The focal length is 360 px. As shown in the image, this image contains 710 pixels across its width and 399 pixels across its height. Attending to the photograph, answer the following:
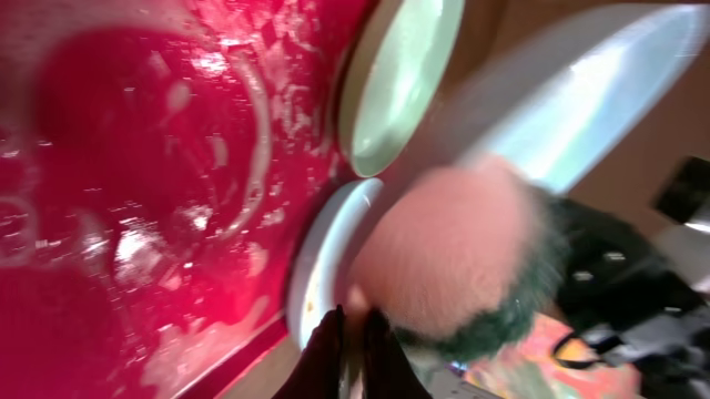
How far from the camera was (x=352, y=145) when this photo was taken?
0.276 metres

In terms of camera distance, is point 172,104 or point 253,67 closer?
point 172,104

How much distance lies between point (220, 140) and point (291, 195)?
3.42 inches

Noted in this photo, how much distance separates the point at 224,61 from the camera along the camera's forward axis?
151 millimetres

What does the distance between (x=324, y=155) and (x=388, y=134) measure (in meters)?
0.120

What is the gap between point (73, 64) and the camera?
0.102 m

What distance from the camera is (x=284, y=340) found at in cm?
34.0

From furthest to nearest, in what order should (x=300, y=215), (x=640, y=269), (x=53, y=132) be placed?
(x=300, y=215), (x=640, y=269), (x=53, y=132)

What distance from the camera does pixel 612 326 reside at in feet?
0.681

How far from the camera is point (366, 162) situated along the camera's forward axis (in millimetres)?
334

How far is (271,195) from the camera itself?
0.224 meters

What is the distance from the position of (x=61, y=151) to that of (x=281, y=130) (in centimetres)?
11.4

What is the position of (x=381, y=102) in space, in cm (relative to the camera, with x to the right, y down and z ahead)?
(2.2, -9.1, 33.4)

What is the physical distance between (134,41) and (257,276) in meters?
0.170

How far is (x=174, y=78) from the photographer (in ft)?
0.436

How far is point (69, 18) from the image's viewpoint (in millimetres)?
97

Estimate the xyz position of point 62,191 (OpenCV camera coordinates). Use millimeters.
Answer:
(-93, -3, 112)

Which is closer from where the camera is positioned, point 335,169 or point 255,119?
point 255,119

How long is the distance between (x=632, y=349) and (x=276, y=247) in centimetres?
22.9

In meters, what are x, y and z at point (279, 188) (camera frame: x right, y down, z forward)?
(-0.050, -0.008, 0.230)

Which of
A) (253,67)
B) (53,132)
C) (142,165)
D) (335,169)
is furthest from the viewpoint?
(335,169)

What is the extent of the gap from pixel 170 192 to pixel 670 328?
0.883 ft

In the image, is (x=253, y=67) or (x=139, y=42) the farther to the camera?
(x=253, y=67)
